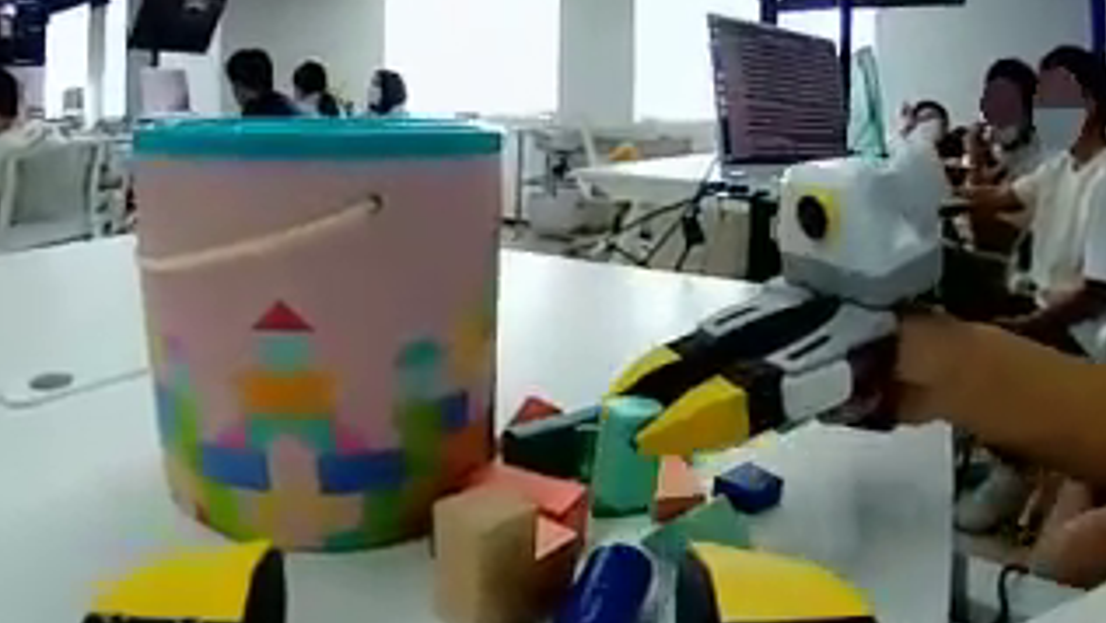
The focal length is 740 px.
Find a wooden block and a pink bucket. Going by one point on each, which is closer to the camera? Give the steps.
Wooden block: at (488, 530), depth ≈ 25.8 cm
Pink bucket: at (316, 250), depth ≈ 30.6 cm
Compare the depths: 25.8 < 30.6
Closer to the camera: wooden block
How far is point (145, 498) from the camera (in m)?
0.366
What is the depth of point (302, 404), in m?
0.319
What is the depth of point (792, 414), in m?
0.291
